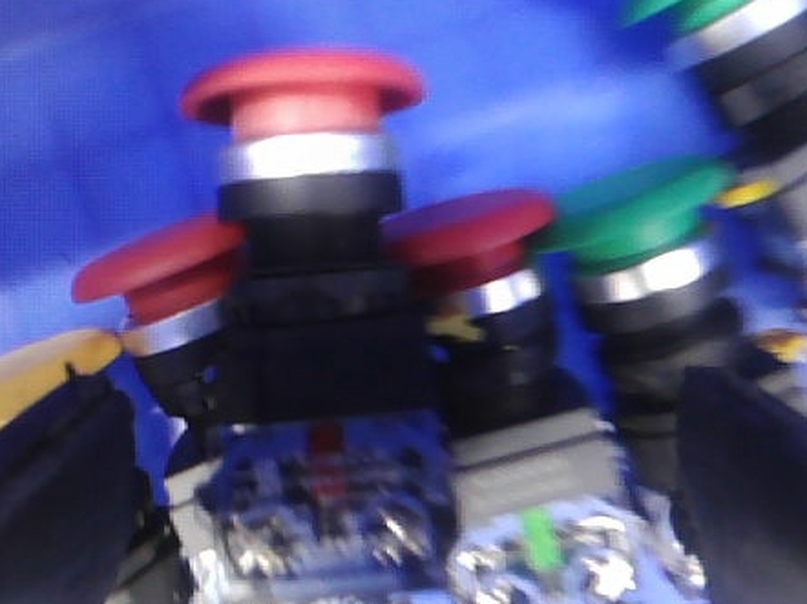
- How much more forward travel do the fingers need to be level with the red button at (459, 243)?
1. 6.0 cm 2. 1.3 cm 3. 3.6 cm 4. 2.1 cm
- 3.
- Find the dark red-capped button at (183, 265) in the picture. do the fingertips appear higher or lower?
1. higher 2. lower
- 2.
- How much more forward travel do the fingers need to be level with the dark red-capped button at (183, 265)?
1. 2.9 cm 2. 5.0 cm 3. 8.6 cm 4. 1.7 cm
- 1.
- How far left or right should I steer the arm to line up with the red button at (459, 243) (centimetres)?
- Right 1.1 cm.
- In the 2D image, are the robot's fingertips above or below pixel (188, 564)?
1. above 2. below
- 1.
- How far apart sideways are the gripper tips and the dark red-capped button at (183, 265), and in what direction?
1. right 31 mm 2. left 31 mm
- 2.
